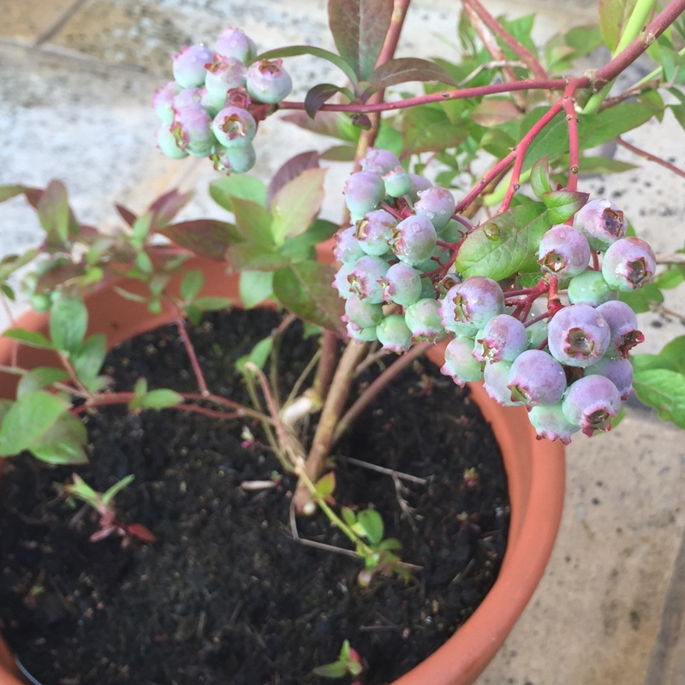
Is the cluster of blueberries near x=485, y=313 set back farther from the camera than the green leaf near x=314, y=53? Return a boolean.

false

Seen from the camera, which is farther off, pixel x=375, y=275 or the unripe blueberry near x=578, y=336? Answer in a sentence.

Pixel x=375, y=275 is the farther one.

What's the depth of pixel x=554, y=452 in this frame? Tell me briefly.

392 millimeters or so.

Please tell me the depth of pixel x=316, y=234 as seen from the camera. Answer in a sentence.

The depth is 376 millimeters.

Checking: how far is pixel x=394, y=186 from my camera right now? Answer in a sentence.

It's about 265 millimeters away.

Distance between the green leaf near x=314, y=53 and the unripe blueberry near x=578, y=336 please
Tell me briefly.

125 millimeters

